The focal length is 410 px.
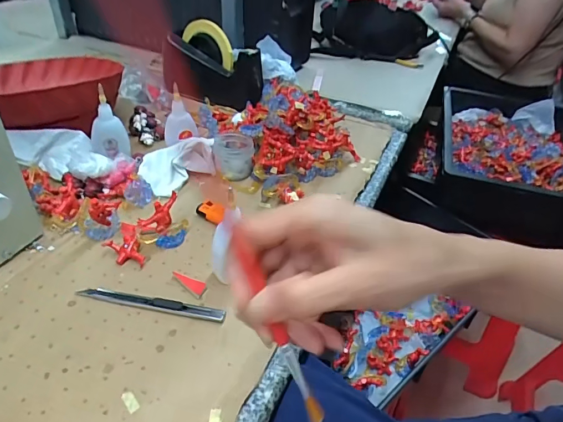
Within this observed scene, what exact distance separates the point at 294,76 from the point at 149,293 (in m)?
0.521

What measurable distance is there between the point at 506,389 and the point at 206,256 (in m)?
1.071

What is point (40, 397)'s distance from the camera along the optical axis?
0.305m

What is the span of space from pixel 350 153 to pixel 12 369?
1.537ft

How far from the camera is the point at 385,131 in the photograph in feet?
2.271

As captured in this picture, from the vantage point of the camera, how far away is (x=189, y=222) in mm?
467

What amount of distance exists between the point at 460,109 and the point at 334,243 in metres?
1.004

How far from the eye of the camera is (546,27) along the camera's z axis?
3.966 feet

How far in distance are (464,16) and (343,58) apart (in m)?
0.591

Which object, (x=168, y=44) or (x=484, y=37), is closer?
(x=168, y=44)

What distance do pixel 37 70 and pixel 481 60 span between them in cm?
119.4

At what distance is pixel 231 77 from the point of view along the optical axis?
0.727 meters

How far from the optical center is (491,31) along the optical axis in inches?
50.89

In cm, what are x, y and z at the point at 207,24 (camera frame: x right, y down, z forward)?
(-13.0, -32.7, 71.7)

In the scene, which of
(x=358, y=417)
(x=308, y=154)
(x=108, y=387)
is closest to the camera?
(x=108, y=387)

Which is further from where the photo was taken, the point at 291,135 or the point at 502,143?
the point at 502,143

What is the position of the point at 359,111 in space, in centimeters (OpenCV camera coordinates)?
(14.5, -18.6, 76.2)

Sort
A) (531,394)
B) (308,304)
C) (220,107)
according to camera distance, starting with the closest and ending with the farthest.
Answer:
(308,304), (220,107), (531,394)

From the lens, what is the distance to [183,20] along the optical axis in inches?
34.07

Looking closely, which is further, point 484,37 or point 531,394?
point 484,37

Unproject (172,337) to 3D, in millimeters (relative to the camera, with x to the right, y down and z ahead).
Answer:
(-94, 109, 352)

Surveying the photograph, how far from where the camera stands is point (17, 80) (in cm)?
68.2

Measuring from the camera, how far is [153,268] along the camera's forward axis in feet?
1.364
